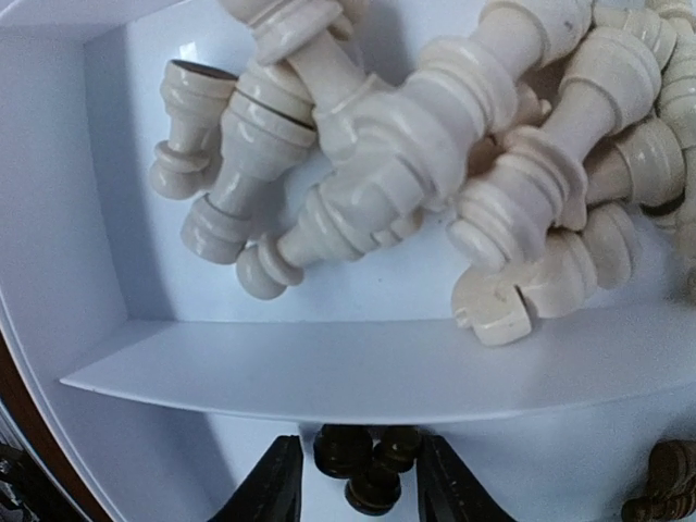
Operator: At what distance from the camera does the point at 198,171 appear (centimeters)?
Robot: Maybe 6.9 centimeters.
Operator: Where along the depth axis is the point at 541,346, counting from the camera (centimeters)?
Robot: It's roughly 6.4 centimeters from the lens.
Operator: Is the point at 518,430 nearer to the camera than the point at 243,174, or the other way round?
Robot: the point at 243,174
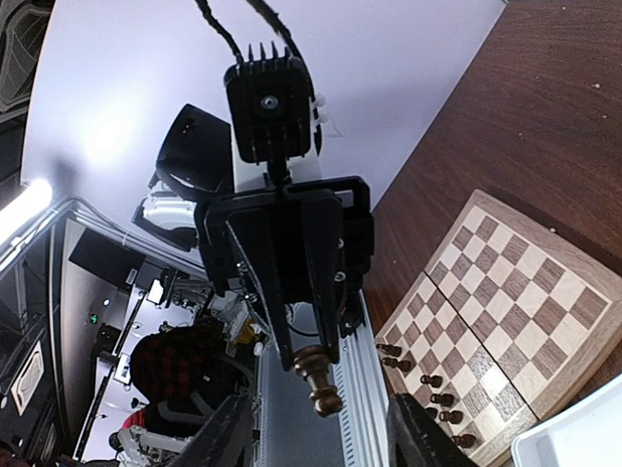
Operator: At what distance from the camera does the point at 587,365 appear (centimeters)?
Robot: Maybe 20.9 centimeters.
Operator: Where along the depth axis is the point at 404,380, counting from the camera (centimeters)?
Robot: It's roughly 42.3 centimeters from the lens.
Operator: Is the point at 485,239 nearer to the camera than the point at 473,442, or the other way round?
Robot: the point at 473,442
